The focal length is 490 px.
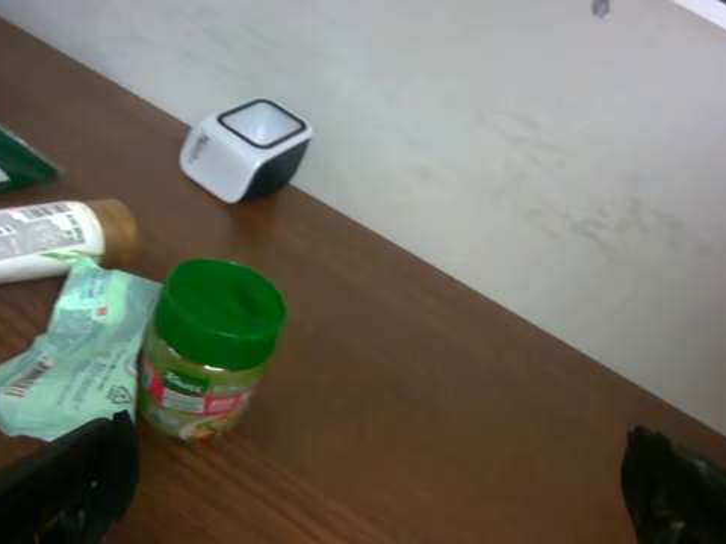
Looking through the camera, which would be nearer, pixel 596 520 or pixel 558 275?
pixel 596 520

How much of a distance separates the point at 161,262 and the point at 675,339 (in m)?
0.589

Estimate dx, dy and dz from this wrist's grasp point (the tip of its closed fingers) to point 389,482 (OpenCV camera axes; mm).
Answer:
(17, 102, 223)

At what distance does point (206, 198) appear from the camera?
517 mm

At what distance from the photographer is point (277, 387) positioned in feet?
1.128

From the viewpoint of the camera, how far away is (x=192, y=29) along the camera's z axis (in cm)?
61.6

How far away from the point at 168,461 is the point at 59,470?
0.209 meters

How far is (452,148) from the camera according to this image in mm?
581

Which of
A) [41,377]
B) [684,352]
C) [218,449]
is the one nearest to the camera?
[41,377]

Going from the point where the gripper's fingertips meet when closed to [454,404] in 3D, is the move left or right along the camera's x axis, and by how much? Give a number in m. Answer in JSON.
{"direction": "right", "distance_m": 0.078}

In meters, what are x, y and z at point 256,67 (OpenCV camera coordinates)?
(-0.133, -0.256, 0.610)

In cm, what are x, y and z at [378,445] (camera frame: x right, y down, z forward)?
(1.1, 12.0, 34.1)

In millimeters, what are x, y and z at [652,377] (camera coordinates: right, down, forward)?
(371, 134, 620)

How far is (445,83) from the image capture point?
0.556 metres

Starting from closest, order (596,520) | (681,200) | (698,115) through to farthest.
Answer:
1. (596,520)
2. (698,115)
3. (681,200)

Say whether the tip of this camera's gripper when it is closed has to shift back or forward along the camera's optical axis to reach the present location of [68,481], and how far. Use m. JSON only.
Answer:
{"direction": "back", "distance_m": 0.017}

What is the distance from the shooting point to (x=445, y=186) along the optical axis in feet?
1.969

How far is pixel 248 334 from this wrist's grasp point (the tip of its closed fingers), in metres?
0.160

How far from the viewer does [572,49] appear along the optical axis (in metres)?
0.509

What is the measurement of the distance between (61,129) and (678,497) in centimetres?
58.7

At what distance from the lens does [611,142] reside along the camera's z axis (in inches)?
20.94

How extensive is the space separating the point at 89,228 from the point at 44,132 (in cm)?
23.9

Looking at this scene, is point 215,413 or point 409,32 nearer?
point 215,413

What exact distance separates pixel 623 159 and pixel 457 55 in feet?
0.712

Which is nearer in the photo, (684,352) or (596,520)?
(596,520)

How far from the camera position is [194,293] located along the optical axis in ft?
0.812

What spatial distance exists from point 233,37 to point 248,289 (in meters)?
0.461
